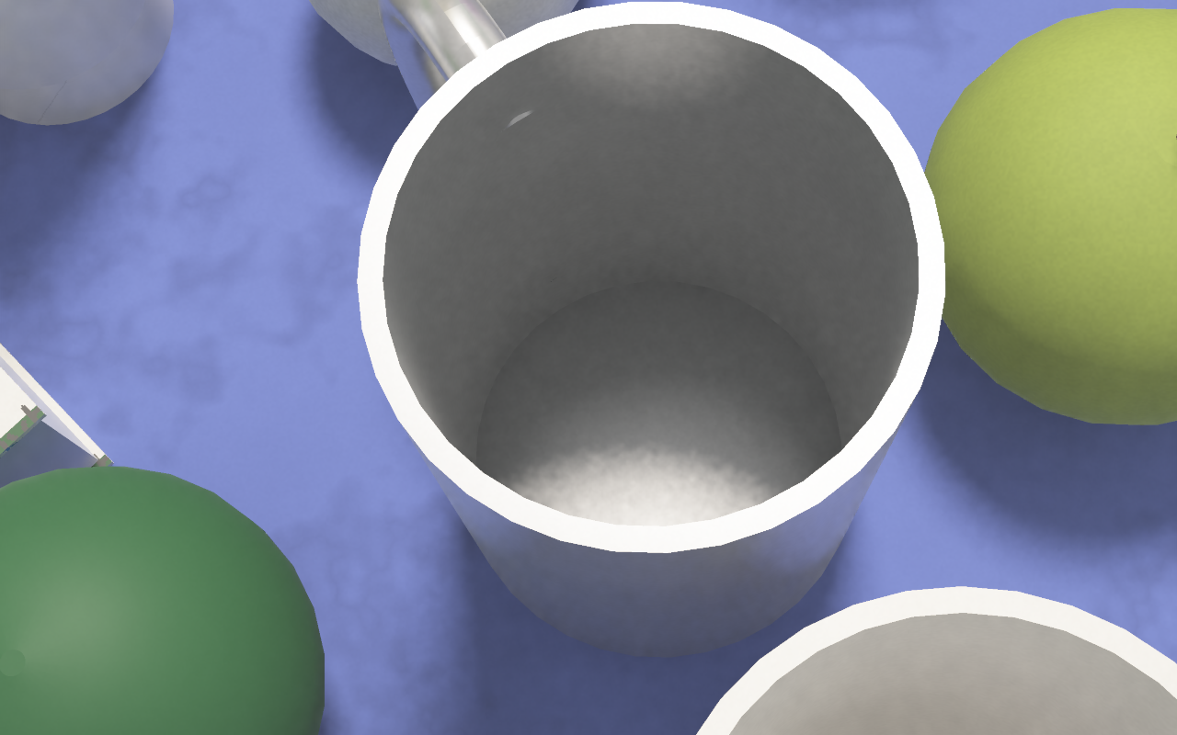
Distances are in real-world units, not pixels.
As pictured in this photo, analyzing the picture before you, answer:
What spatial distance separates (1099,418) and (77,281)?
181 mm

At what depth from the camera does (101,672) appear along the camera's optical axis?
0.696 feet

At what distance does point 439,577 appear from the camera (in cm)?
27.9

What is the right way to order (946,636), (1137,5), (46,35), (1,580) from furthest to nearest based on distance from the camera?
1. (1137,5)
2. (46,35)
3. (1,580)
4. (946,636)

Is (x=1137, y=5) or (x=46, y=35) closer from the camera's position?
(x=46, y=35)

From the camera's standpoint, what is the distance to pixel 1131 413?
249 millimetres

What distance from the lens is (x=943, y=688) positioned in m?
0.218

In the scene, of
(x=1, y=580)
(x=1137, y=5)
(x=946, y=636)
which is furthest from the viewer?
(x=1137, y=5)

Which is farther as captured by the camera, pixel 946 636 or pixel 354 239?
pixel 354 239

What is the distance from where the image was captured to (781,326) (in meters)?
0.285

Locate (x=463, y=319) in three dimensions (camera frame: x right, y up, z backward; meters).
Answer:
(-0.019, 0.007, -0.248)

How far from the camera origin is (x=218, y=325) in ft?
0.967

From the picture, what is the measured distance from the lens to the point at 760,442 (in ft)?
0.915

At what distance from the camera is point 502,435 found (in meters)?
0.282

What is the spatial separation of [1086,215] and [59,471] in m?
0.153

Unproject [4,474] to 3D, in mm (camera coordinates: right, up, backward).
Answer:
(-95, -17, -265)

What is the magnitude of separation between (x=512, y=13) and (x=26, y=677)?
0.429 ft

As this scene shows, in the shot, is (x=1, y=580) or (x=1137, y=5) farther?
(x=1137, y=5)

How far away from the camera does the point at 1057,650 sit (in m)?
0.190

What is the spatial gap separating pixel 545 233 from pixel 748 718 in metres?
0.094

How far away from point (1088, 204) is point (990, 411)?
6.0 cm

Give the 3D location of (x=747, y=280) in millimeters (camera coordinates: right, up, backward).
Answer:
(27, 15, -276)

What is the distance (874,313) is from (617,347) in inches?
2.71
